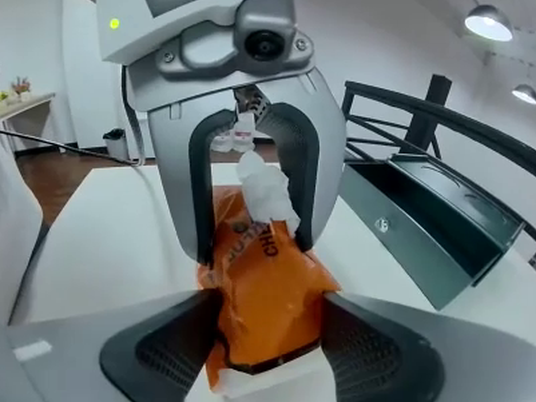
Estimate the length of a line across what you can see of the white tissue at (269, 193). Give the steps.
Physical size ≈ 2.7 cm
Opposite edges: (244, 201), (286, 188)
Size in the image = √((286 - 244)² + (201 - 188)²) = 44 px
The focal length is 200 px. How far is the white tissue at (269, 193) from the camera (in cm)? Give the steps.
Depth = focal length × physical size / size in the image = 200 × 2.7 / 44 = 12.3 cm
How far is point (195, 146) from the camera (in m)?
0.108
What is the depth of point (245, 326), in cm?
8.8
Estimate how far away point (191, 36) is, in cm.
8.2
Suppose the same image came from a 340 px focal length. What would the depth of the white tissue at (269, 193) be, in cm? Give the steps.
Depth = focal length × physical size / size in the image = 340 × 2.7 / 44 = 20.9 cm
